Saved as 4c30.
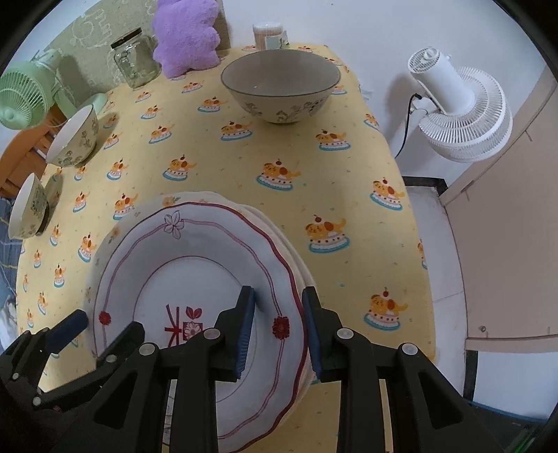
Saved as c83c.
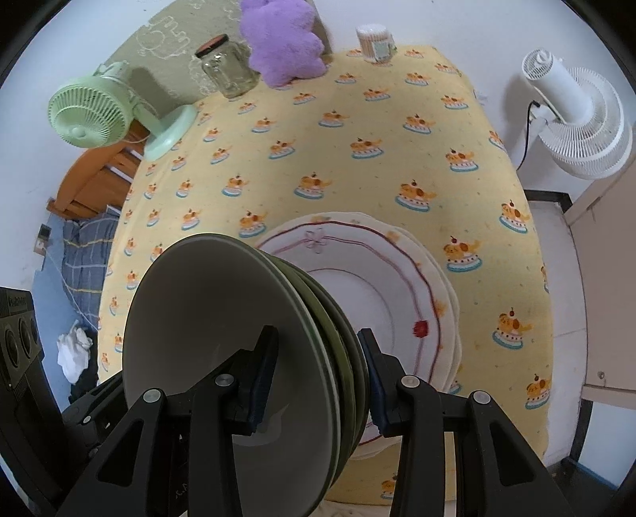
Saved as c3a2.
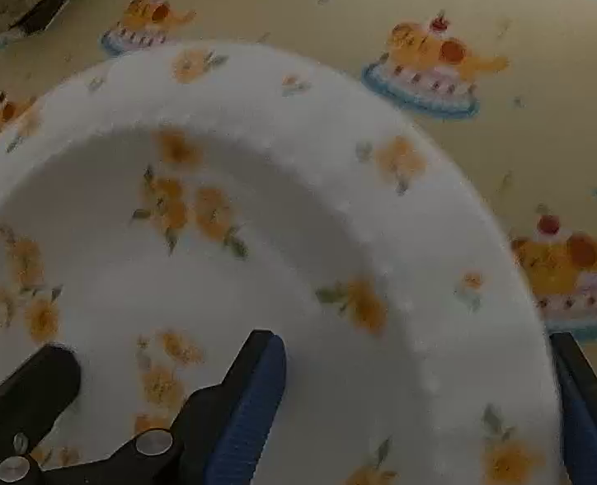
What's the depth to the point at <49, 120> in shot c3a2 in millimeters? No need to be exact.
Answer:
about 145 mm
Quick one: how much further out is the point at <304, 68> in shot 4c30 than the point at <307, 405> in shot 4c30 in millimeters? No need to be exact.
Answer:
about 58 mm
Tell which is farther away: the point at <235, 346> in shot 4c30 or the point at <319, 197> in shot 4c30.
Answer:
the point at <319, 197> in shot 4c30
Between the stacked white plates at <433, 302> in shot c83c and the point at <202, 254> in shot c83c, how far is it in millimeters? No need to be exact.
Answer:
about 145 mm
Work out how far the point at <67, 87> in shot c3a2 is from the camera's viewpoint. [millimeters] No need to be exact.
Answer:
about 146 mm
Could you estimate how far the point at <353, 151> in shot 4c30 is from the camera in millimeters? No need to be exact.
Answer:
about 220 mm
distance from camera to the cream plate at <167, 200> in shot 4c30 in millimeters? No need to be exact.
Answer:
about 146 mm
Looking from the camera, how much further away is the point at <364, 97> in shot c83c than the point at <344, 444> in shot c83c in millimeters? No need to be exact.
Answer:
about 219 mm
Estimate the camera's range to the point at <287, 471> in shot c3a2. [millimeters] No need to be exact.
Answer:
about 125 mm
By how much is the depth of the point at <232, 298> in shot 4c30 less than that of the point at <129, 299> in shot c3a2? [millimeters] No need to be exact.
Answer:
20 mm
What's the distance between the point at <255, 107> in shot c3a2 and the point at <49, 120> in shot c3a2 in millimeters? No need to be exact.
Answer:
about 73 mm
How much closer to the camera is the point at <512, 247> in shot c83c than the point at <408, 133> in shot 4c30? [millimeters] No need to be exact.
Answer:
243 mm
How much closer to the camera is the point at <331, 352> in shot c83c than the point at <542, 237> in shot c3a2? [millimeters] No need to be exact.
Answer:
45 mm
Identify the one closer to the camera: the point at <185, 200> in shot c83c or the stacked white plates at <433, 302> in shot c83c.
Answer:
the stacked white plates at <433, 302> in shot c83c
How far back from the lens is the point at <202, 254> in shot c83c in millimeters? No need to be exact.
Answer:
about 105 mm
